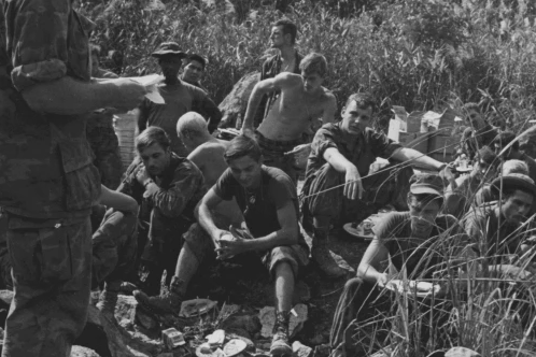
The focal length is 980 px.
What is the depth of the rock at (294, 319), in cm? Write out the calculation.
Endpoints: (258, 319), (308, 315)
True span ≈ 31.1 cm
Span in pixels = √((308 − 258)² + (319 − 315)²) = 50 px
Distance = focal length × true span / span in pixels = 980 × 31.1 / 50 = 609.6 cm
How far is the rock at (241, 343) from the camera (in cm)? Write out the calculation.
Endpoints: (224, 345), (254, 345)
True span ≈ 17.4 cm
Span in pixels = 254 − 224 = 30 px
Distance = focal length × true span / span in pixels = 980 × 17.4 / 30 = 568.4 cm
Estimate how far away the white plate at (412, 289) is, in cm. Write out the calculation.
Endpoints: (385, 286), (440, 290)
True span ≈ 22.7 cm
Span in pixels = √((440 − 385)² + (290 − 286)²) = 55 px
Distance = focal length × true span / span in pixels = 980 × 22.7 / 55 = 404.5 cm
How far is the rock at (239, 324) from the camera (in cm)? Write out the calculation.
Endpoints: (223, 323), (261, 328)
True span ≈ 24.0 cm
Span in pixels = √((261 − 223)² + (328 − 323)²) = 38 px
Distance = focal length × true span / span in pixels = 980 × 24.0 / 38 = 618.9 cm
